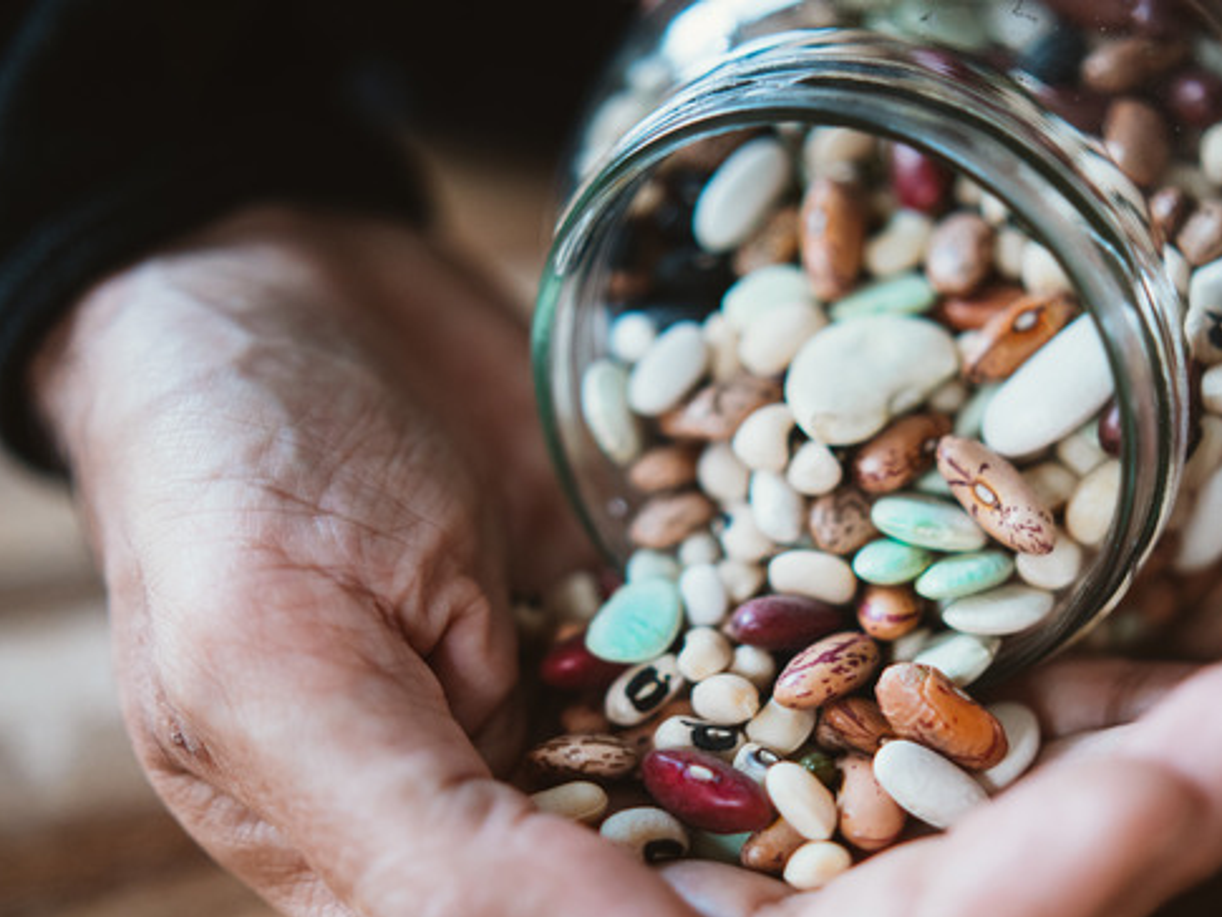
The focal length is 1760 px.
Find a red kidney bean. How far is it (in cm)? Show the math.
Pixel: (706, 792)
Edge pixels: (643, 764), (769, 817)
Apparent size = sqrt((769 - 643)^2 + (817 - 764)^2) = 137 px
True size: about 1.7 cm
Depth = focal length * true size / apparent size = 1760 * 1.7 / 137 = 21.8 cm
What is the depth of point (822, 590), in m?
0.241
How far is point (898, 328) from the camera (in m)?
0.243
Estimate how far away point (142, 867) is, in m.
0.287
